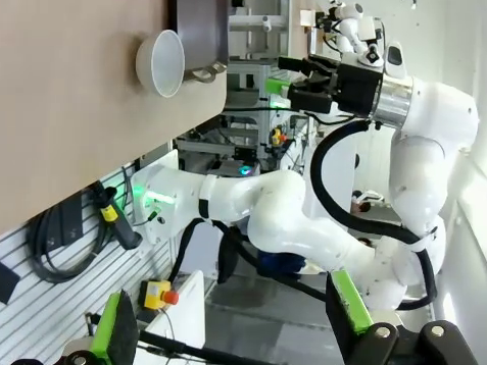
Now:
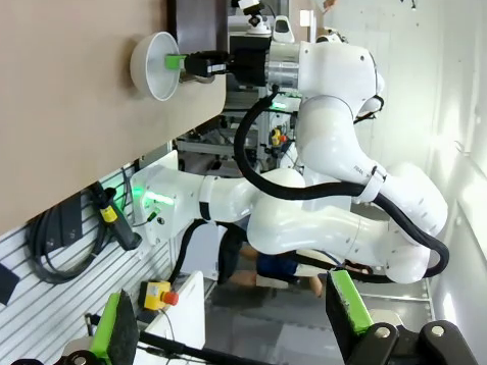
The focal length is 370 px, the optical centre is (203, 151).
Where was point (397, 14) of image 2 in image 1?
[397, 14]
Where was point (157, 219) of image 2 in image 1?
[158, 219]
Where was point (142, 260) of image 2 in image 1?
[142, 259]
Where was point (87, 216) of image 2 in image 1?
[87, 215]
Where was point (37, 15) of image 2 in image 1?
[38, 14]
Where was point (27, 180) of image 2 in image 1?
[27, 180]
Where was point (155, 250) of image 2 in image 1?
[156, 249]
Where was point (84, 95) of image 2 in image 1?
[85, 94]
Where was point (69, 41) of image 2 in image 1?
[70, 40]
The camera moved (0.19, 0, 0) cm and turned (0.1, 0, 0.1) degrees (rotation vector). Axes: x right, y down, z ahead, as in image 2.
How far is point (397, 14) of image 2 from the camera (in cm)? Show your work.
In image 1: (397, 14)
Lens distortion: too large to triangulate
Depth ≈ 362.1 cm
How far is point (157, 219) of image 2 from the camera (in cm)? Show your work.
In image 1: (158, 219)
Lens distortion: small
Without the rotation = (158, 219) rotated by (-0.1, 0, -0.1) degrees = (158, 220)
Shift in x = 158 − 157 = 1 px, too small to triangulate
Depth ≈ 98.6 cm
